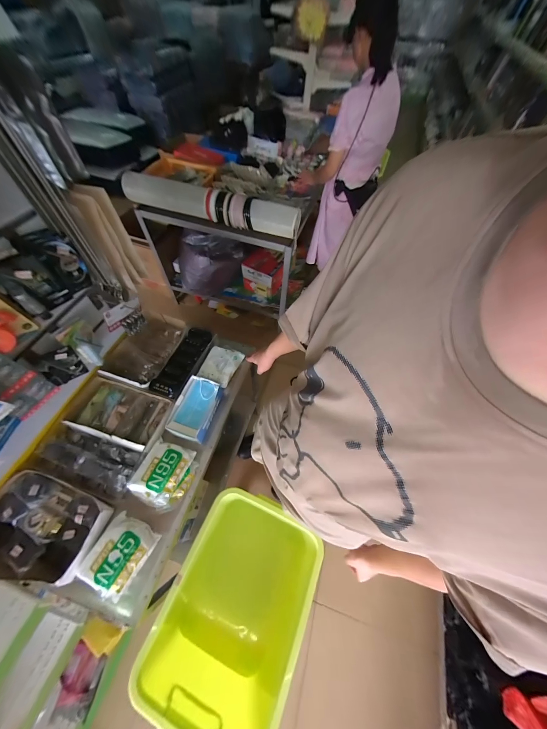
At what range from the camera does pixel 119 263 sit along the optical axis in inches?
29.20

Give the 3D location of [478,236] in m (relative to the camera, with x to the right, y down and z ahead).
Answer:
(0.145, -0.090, 0.167)

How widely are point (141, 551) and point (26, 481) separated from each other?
37.3 centimetres

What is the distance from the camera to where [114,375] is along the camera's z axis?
753 millimetres

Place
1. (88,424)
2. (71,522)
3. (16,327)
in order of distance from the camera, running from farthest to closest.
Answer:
1. (88,424)
2. (71,522)
3. (16,327)

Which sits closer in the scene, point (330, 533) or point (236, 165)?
point (330, 533)

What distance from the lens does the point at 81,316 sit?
26.86 inches

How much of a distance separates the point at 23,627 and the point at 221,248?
1.818 meters

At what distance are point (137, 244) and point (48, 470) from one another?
150.6 centimetres

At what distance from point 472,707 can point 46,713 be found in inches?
57.99

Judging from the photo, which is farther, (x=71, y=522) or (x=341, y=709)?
(x=341, y=709)

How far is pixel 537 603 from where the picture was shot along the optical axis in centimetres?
19.9

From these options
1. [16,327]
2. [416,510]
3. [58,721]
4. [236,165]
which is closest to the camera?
[416,510]

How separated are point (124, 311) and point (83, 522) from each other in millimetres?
561

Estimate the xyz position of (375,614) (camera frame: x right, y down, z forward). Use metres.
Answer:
(0.488, 1.191, 1.125)

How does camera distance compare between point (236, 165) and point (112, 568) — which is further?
point (236, 165)

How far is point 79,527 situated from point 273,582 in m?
0.842

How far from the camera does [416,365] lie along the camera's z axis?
0.198 m

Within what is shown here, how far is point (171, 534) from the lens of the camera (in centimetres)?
61.3

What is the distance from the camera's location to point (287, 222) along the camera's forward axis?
1.210 metres

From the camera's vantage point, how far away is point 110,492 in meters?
0.640

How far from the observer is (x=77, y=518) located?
0.606 m

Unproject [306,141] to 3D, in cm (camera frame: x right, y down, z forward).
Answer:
(27.7, -189.8, 200.8)
